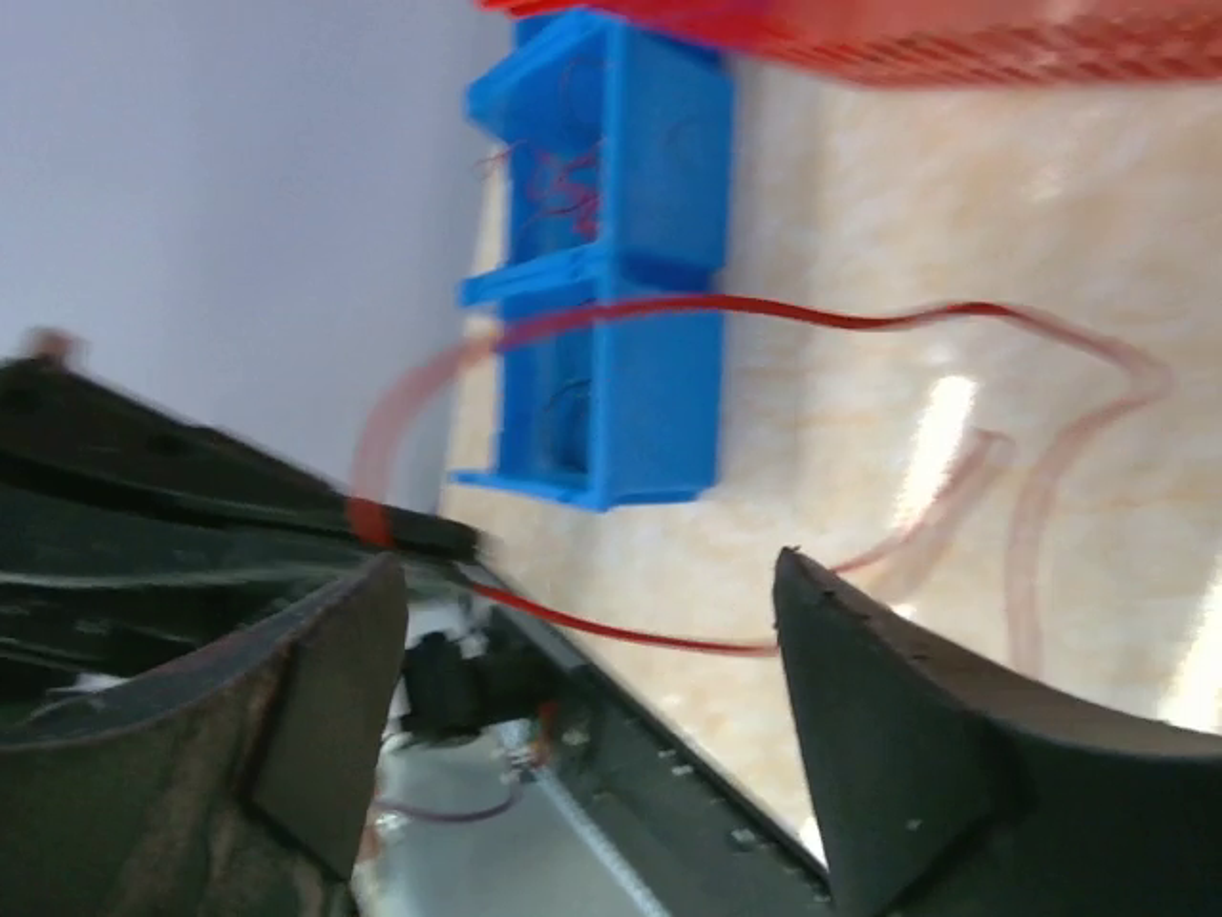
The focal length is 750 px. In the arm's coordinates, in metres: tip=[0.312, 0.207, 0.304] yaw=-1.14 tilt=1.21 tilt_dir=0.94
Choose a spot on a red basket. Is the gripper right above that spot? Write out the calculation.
Red basket: at (871, 42)
Where the gripper would land: (1118, 544)
Error right in the picture ≈ -0.047 m
Error up in the picture ≈ 0.212 m
Picture right, in the arm's axes = (cos(yaw), sin(yaw)) = (cos(-1.14), sin(-1.14)) = (0.418, -0.909)
Picture up, in the arm's axes = (-sin(yaw), cos(yaw)) = (0.909, 0.418)
Move = error right × picture right + error up × picture up = -0.047 × (0.418, -0.909) + 0.212 × (0.909, 0.418) = (0.173, 0.131) m
Goal = tip + move = (0.312, 0.207) + (0.173, 0.131) = (0.485, 0.338) m
Distance to move = √(0.173² + 0.131²) = 0.217 m
Lined up (within 0.02 m)? 0.217 ≥ 0.02, so no
